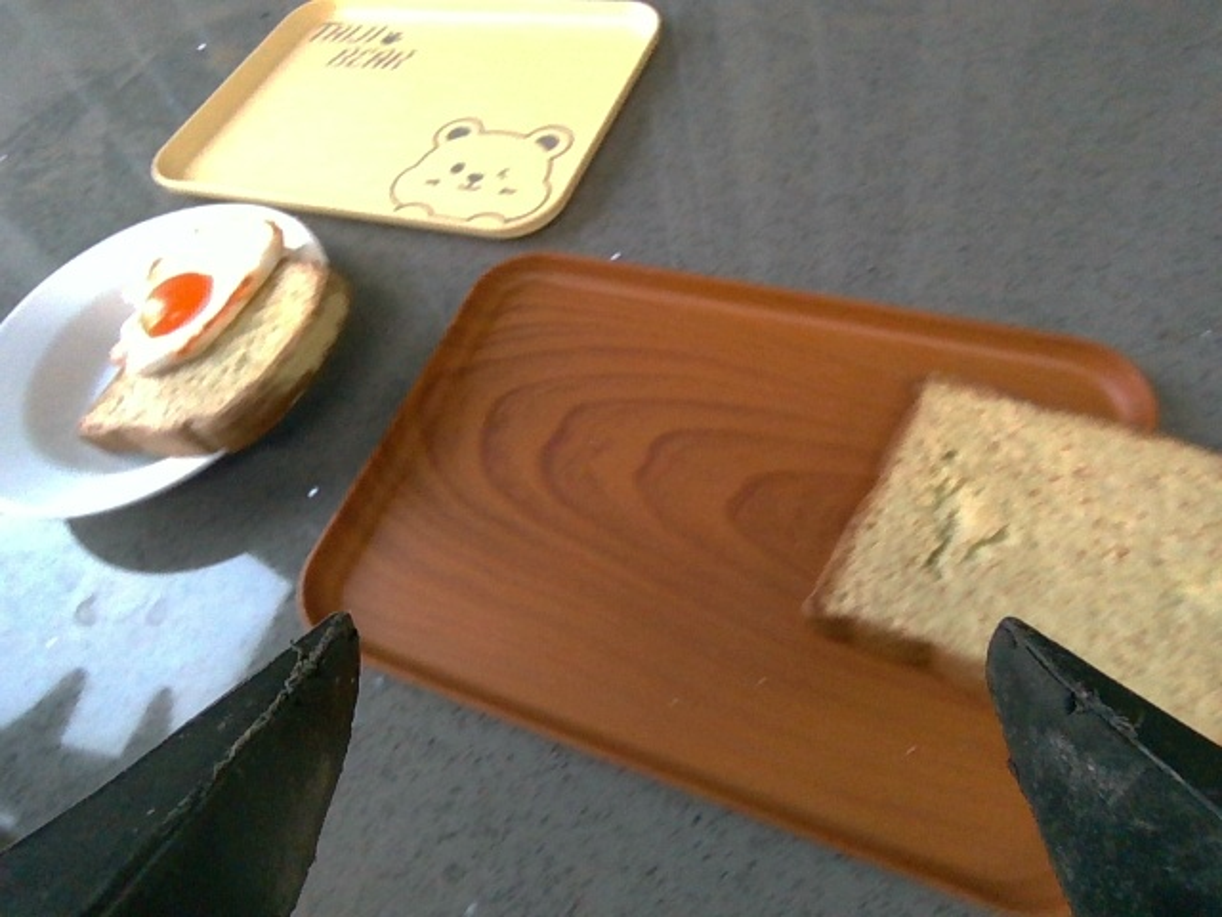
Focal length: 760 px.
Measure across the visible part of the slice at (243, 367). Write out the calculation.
Real size ~ 13.4 cm
Endpoints: (123, 449), (348, 297)
Apparent size = sqrt((348 - 123)**2 + (449 - 297)**2) = 272 px
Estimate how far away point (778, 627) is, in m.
0.29
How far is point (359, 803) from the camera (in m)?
0.28
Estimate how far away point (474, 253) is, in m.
0.42
